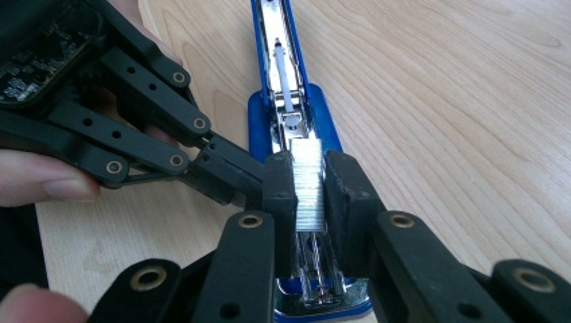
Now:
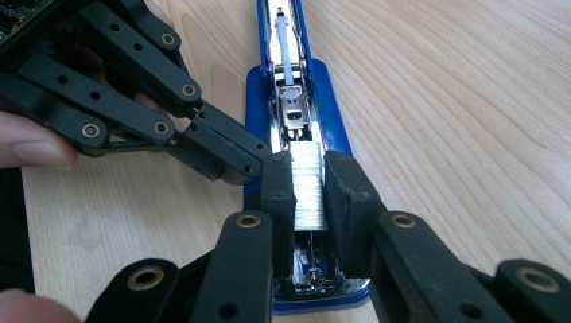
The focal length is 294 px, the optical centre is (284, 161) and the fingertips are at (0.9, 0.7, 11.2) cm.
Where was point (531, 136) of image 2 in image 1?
[513, 150]
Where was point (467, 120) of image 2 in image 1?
[454, 136]
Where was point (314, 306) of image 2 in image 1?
[322, 318]
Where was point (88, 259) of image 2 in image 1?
[104, 283]
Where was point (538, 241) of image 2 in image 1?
[524, 249]
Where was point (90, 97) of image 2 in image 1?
[112, 136]
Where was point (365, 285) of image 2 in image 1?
[368, 296]
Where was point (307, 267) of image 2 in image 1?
[315, 283]
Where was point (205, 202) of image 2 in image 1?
[214, 224]
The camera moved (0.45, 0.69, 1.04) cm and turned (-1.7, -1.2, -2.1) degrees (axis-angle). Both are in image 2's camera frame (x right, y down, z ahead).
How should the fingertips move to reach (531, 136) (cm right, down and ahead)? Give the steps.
Match in image 1: (513, 150)
Lens distortion: small
With the camera's turn undone = (513, 150) rotated by (1.7, 1.2, 2.1) degrees = (524, 150)
Parallax in y = 150 - 136 = 14 px
Pixels from centre = 150 - 161 = -11 px
Depth = (focal length * move down - pixels from centre * move ahead) / parallax = (294 * 0.69 - (-11) * 1.04) / 14 = (202.86 - (-11.44)) / 14 = 214.3 / 14 = 15.3 cm
Right of the camera = (x - centre x) * depth / focal length = (531 - 284) * 15.3 / 294 = 12.9 cm
Down from the camera = (y - centre y) * depth / focal length = (136 - 161) * 15.3 / 294 = -1.3 cm
Offset = (right, down, depth) - fingertips = (12.9, -1.3, 15.3) - (0.9, 0.7, 11.2) = (12.0, -2.0, 4.1) cm
Is that point where the fingertips would close? no
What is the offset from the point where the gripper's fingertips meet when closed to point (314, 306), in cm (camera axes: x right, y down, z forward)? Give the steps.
Match in image 1: (322, 318)
Lens distortion: small
With the camera's turn undone = (322, 318) rotated by (1.7, 1.2, 2.1) degrees = (322, 309)
Parallax in x = 322 - 314 = 8 px, too small to triangulate
Depth: about 12.0 cm
Right of the camera = (x - centre x) * depth / focal length = (314 - 284) * 12.0 / 294 = 1.2 cm
Down from the camera = (y - centre y) * depth / focal length = (306 - 161) * 12.0 / 294 = 5.9 cm
Offset = (right, down, depth) - fingertips = (1.2, 5.9, 12.0) - (0.9, 0.7, 11.2) = (0.3, 5.2, 0.8) cm
Is that point where the fingertips would close? no
